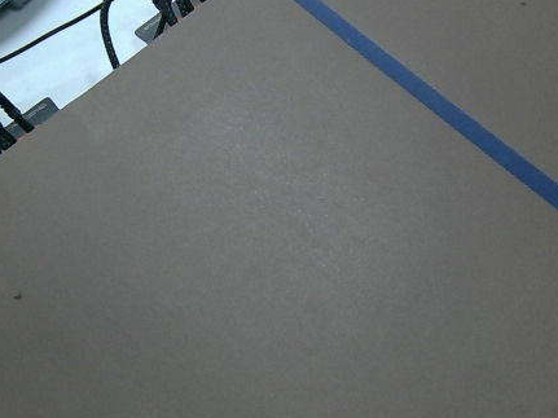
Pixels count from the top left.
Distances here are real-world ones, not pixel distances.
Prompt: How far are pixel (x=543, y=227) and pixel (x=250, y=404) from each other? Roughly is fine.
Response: Around 15 cm

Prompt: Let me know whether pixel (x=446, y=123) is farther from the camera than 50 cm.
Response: No

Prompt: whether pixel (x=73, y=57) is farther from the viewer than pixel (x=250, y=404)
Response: Yes

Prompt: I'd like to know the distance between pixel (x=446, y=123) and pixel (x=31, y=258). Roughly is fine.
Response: Around 22 cm

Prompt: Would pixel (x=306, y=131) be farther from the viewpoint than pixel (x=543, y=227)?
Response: Yes

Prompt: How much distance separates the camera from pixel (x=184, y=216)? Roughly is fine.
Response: Around 30 cm

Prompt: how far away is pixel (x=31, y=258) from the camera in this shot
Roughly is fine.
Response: Around 30 cm

